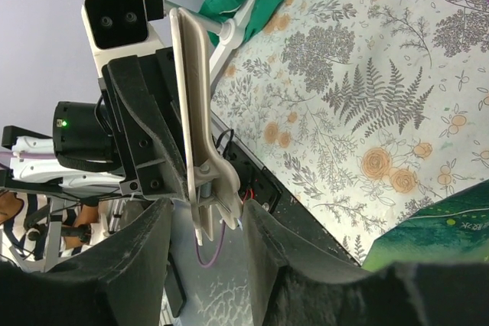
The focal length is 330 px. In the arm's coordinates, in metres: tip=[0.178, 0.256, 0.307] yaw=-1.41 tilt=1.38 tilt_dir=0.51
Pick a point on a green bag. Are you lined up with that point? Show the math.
Green bag: at (471, 229)
Going straight down, the gripper lands at: (421, 222)
Offset right in the image ≈ 0.025 m
Offset up in the image ≈ -0.006 m
Image right, in the arm's axes = (cos(yaw), sin(yaw)) = (cos(-1.41), sin(-1.41)) = (0.160, -0.987)
Image up, in the arm's axes = (-sin(yaw), cos(yaw)) = (0.987, 0.160)
Move = offset right · image right + offset up · image up = 0.025 · (0.160, -0.987) + (-0.006) · (0.987, 0.160) = (-0.002, -0.026) m
Target = tip + move = (0.178, 0.256) + (-0.002, -0.026) = (0.176, 0.230) m
Distance to move = √((-0.002)² + (-0.026)²) = 0.026 m
Lined up (within 0.02 m)? 0.026 ≥ 0.02, so no
